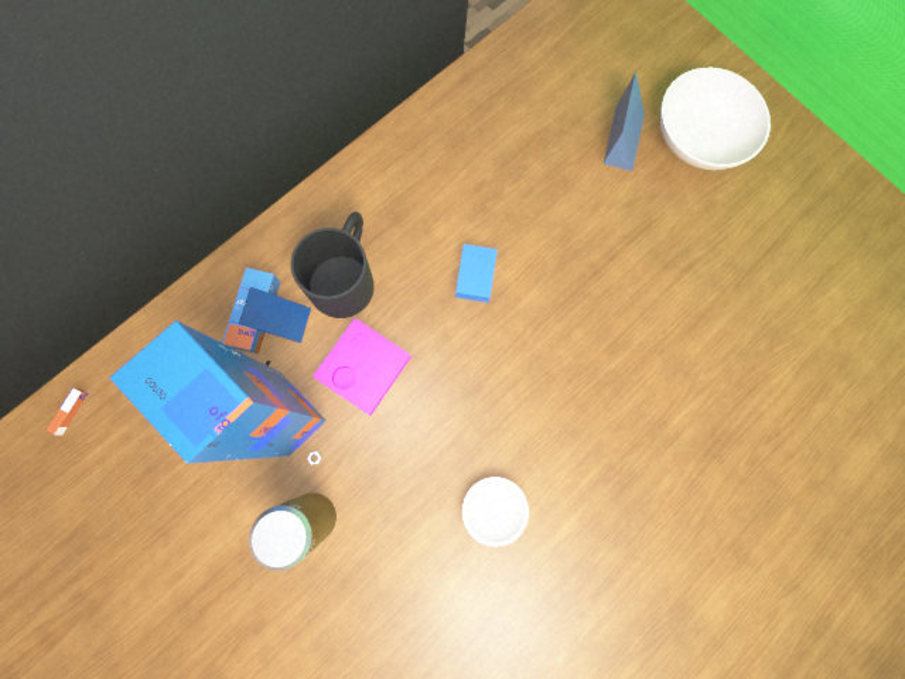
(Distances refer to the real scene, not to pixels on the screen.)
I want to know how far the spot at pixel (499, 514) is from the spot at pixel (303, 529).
Approx. 22.8 cm
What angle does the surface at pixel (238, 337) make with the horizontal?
Approx. 1 degree
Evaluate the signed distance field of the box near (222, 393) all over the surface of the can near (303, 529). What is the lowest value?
Approx. 4.5 cm
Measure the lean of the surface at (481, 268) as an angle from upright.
Approx. 90 degrees
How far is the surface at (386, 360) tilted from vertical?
Approx. 90 degrees
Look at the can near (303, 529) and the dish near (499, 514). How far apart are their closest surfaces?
Approx. 13.7 cm
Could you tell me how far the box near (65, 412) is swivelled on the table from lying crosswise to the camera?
Approx. 65 degrees
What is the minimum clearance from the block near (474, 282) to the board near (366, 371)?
Approx. 9.0 cm
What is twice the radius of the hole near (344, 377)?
Approx. 2.7 cm
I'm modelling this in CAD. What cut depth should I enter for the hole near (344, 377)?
Approx. 1.1 cm
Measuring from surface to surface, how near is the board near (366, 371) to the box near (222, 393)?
Approx. 2.3 cm
